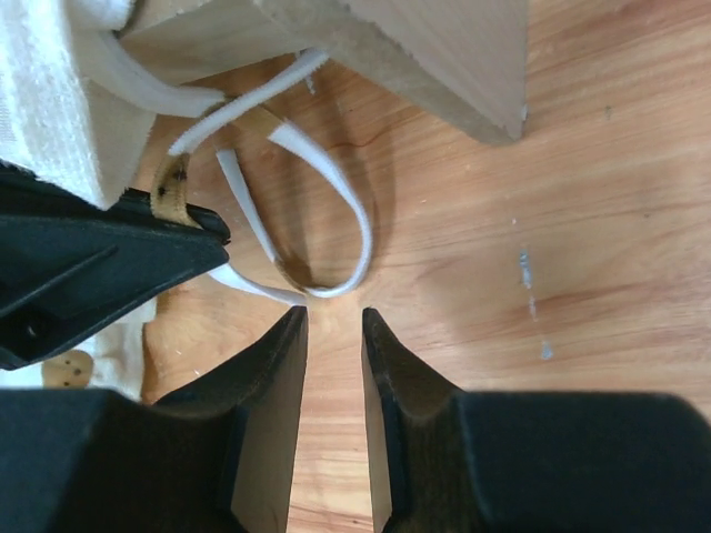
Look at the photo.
Of the spot at pixel (131, 219) and the spot at pixel (138, 132), which lies nearer to the camera? spot at pixel (138, 132)
Please report the distance between the lens and the spot at pixel (412, 337). (Unit: millimeters) No need to be exact. Just the number. 193
Can you tell how far the spot at pixel (447, 29) is from the camera (millimeters)? No need to be exact. Just the number. 92
Distance to the spot at pixel (50, 383) exceeds distance to the spot at pixel (486, 314) by how much (millimeters)? No need to be exact. Just the number. 106
The spot at pixel (339, 509) is how far from the camera (millimeters)? No need to be exact. Just the number. 222
